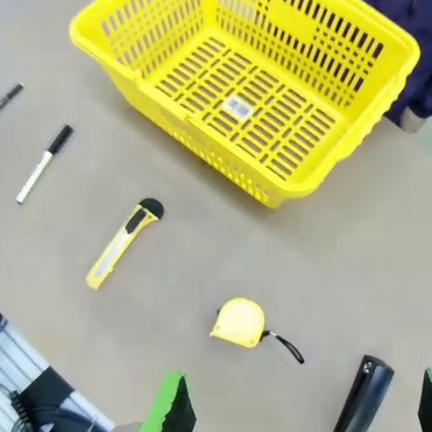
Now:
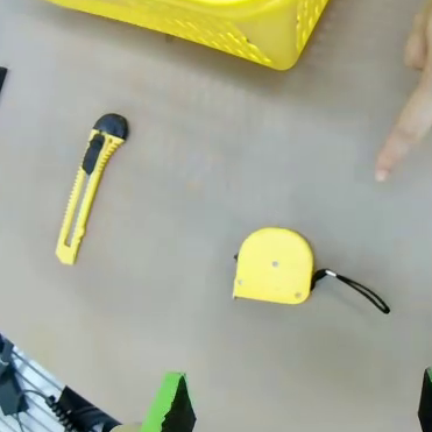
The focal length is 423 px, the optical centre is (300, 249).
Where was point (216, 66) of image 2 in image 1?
[229, 192]
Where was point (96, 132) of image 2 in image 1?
[140, 207]
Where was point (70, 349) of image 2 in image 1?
[74, 349]
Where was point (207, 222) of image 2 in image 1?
[202, 287]
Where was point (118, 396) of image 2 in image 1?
[104, 390]
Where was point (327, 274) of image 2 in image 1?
[270, 333]
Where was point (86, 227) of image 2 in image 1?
[115, 267]
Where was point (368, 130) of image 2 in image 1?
[310, 255]
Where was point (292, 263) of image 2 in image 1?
[252, 321]
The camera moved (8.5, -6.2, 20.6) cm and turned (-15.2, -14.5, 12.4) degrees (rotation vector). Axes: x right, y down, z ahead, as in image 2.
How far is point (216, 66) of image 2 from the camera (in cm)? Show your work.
In image 1: (229, 192)
Lens distortion: too large to triangulate
Estimated depth ≈ 33.6 cm
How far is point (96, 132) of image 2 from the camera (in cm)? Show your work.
In image 1: (140, 207)
Lens distortion: too large to triangulate
Estimated depth ≈ 34.4 cm
